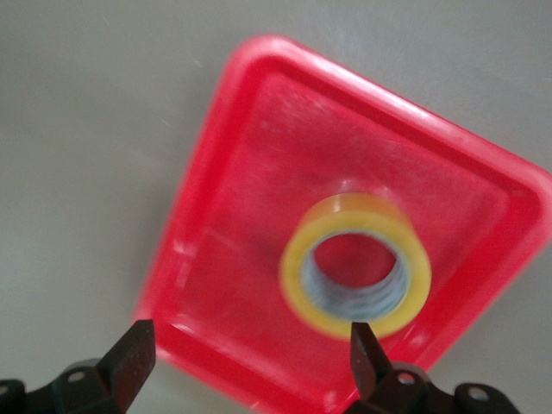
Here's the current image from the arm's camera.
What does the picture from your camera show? A roll of yellowish tape sits in a red tray, with two dark gripper fingers at the bottom of the view.
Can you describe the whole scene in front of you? A shallow red tray with rounded corners rests at an angle on a plain grey surface. Inside it is a roll of yellowish tape with a pale inner core. My two black gripper fingers reach in from the bottom edge, and the picture is a little blurry.
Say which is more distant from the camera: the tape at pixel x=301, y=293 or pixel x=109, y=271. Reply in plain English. Farther: pixel x=109, y=271
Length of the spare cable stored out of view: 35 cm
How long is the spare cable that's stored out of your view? 35 cm
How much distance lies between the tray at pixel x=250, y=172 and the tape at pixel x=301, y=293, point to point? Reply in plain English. Looks like 0.114 m.
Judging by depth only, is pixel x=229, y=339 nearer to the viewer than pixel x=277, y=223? No
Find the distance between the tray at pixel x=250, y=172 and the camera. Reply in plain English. It's 0.302 m away.
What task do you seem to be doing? Picking or placing a tape roll
